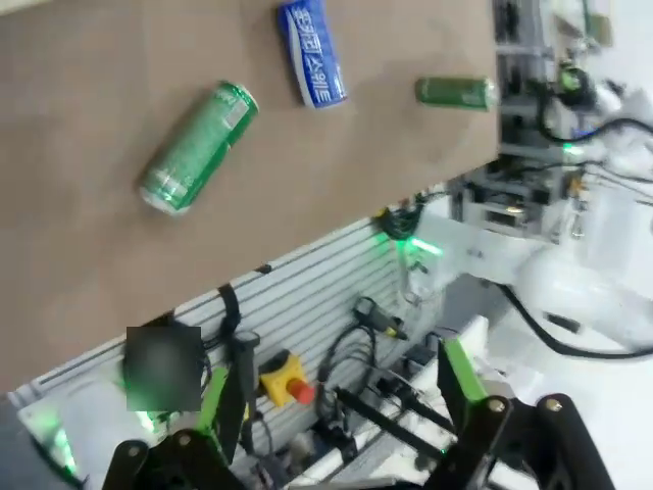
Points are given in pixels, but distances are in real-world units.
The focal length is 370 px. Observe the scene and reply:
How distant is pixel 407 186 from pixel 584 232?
2.37m

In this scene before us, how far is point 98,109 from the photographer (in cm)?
27.7

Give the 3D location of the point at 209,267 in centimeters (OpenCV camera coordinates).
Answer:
(-13.4, 1.9, 40.6)

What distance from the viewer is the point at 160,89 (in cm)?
31.3

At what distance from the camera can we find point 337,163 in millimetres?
498

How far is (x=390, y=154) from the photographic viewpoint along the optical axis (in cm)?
56.8

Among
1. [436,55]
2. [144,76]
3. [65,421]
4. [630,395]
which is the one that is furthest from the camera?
[630,395]

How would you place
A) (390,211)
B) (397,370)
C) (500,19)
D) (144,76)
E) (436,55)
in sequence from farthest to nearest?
1. (500,19)
2. (397,370)
3. (390,211)
4. (436,55)
5. (144,76)

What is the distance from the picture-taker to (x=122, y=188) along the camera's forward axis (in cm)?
31.6

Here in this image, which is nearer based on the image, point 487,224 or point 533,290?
point 533,290

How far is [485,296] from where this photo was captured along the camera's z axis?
3236 millimetres

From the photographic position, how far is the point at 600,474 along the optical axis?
0.06 m

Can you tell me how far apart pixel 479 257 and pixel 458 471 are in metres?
0.77

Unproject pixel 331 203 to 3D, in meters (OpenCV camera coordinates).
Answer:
(0.005, -0.065, 0.509)

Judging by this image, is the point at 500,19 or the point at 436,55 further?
the point at 500,19

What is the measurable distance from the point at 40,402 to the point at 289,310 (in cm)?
47.9

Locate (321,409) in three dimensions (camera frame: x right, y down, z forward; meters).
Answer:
(-0.013, 0.384, 0.841)

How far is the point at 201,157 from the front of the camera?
31.5 centimetres

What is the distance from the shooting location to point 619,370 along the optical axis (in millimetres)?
2372

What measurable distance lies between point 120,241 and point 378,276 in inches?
24.59

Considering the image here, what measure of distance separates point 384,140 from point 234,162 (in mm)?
258

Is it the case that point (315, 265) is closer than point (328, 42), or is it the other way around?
point (328, 42)

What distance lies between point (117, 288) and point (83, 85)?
20.3 cm
